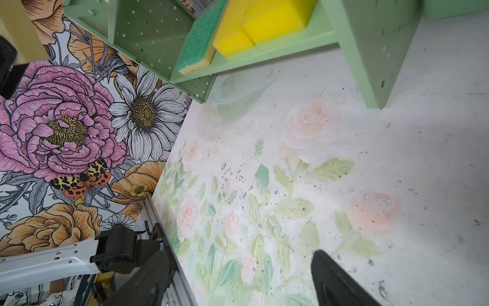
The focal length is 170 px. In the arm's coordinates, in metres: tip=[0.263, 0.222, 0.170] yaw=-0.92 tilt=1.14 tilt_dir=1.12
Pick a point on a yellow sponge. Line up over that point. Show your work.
Yellow sponge: pixel (274, 18)
Where the gripper would land: (337, 257)
Offset right in the picture ≈ 0.039 m, ignoring height (the point only appears left of the landing spot because of the viewpoint)
Offset up in the picture ≈ 0.192 m
Picture right, in the arm's axes = (cos(yaw), sin(yaw)) = (cos(-0.92), sin(-0.92)) = (0.606, -0.796)
Picture up, in the arm's axes = (-sin(yaw), cos(yaw)) = (0.796, 0.606)
Move = offset right × picture right + offset up × picture up = 0.039 × (0.606, -0.796) + 0.192 × (0.796, 0.606) = (0.176, 0.085) m
Target = tip + move = (0.263, 0.222) + (0.176, 0.085) = (0.439, 0.307) m
Length of the move = √(0.176² + 0.085²) = 0.195 m
Lined up already (within 0.02 m)? 0.195 ≥ 0.02, so no
